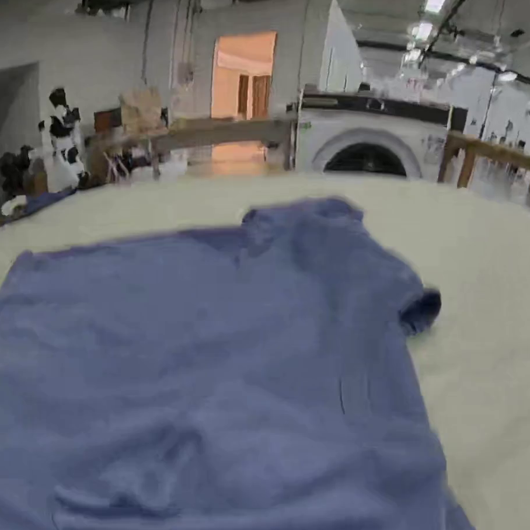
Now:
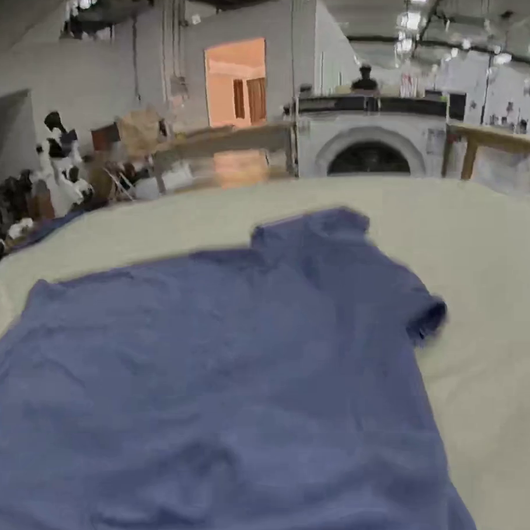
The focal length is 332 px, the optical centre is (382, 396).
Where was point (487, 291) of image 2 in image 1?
[482, 292]
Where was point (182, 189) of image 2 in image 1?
[177, 177]
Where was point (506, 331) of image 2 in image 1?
[501, 332]
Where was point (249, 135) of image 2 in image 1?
[250, 127]
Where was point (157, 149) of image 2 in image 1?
[157, 133]
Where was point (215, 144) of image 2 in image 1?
[215, 134]
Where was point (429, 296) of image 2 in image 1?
[422, 287]
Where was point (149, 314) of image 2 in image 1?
[131, 289]
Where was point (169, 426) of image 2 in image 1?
[139, 404]
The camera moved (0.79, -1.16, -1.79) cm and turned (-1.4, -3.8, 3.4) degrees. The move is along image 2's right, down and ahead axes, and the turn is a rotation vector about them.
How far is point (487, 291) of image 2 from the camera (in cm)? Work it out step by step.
In image 1: (482, 292)
Lens distortion: too large to triangulate
Depth ≈ 36.2 cm
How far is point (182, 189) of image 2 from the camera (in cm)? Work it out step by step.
In image 1: (177, 177)
Lens distortion: too large to triangulate
Depth ≈ 140.3 cm
